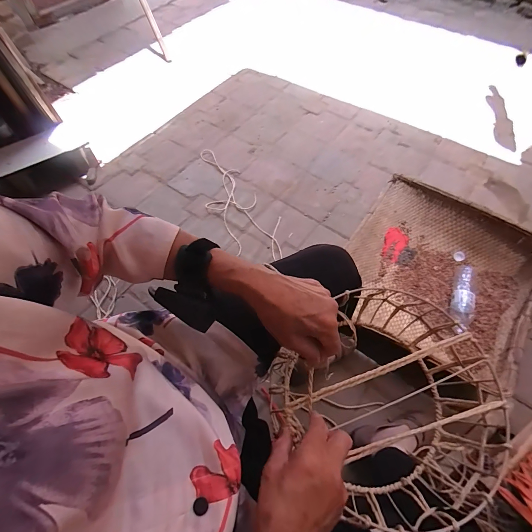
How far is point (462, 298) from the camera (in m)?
0.889
